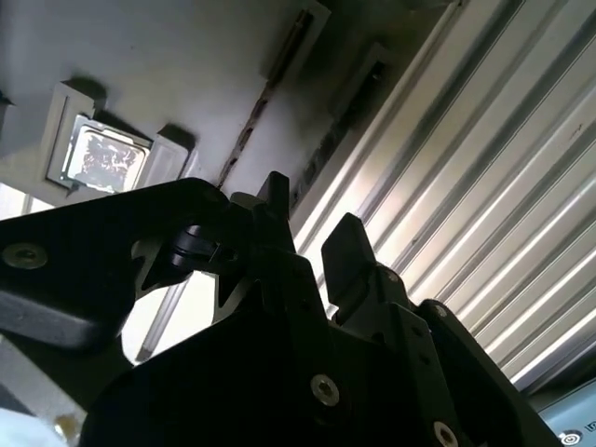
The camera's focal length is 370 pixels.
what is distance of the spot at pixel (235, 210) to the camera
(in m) 0.110 metres
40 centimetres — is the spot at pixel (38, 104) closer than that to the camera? yes
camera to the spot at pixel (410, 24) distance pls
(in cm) 16.4 centimetres
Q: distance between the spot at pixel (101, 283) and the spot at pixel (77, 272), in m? 0.005 metres
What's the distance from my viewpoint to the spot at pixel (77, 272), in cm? 6.8 centimetres
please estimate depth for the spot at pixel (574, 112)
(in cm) 18.8 centimetres
